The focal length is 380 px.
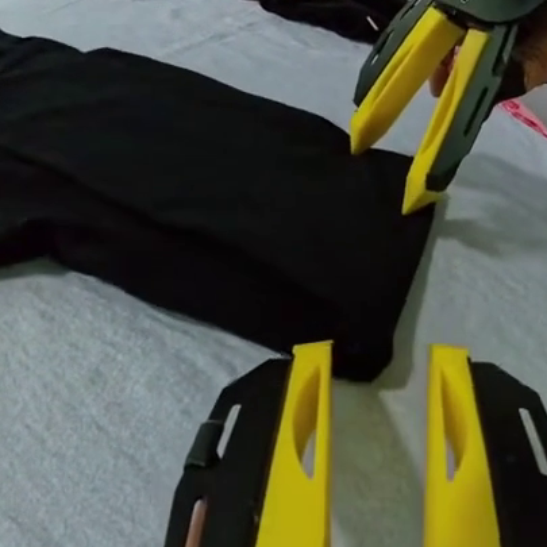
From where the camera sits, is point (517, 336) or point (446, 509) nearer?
point (446, 509)

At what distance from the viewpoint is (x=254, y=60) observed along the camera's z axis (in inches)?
16.33

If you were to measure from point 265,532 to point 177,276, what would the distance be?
0.525 feet

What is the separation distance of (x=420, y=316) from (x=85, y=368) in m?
0.196

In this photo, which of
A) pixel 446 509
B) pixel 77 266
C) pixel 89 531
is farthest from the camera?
pixel 77 266

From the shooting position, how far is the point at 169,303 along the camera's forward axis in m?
0.202

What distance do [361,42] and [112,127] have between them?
40.8cm

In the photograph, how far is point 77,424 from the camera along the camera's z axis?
165 mm

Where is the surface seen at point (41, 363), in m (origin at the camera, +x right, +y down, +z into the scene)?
(-0.125, 0.040, 0.181)

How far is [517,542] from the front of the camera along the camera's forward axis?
48 mm

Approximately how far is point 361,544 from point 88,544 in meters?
0.126

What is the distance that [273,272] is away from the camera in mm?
212

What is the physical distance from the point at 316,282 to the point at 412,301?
70 mm

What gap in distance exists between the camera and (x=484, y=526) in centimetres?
5.3

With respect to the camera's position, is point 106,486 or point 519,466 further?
point 106,486

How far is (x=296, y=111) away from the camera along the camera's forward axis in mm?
314

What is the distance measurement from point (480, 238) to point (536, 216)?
0.347ft

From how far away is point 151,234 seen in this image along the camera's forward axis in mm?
216

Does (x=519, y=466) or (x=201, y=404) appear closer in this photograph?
(x=519, y=466)

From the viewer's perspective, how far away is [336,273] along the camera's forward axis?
0.718ft

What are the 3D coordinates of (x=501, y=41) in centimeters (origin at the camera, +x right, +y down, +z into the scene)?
(11.1, -13.4, 16.4)

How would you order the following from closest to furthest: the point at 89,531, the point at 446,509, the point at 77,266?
the point at 446,509 < the point at 89,531 < the point at 77,266

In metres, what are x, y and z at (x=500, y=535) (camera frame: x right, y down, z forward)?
(0.041, 0.049, 0.050)
